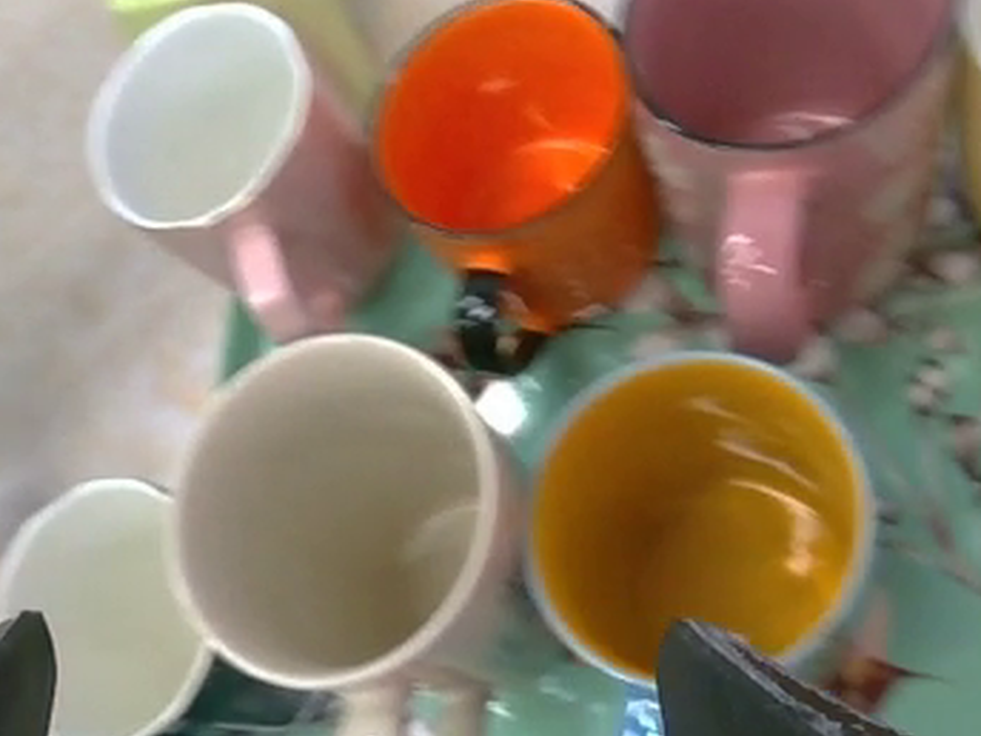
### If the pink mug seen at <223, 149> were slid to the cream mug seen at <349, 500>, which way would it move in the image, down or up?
down

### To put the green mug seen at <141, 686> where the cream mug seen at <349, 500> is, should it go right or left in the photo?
right

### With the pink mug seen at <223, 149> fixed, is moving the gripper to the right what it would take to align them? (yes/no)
no

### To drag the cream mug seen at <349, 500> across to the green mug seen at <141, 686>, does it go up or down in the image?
down

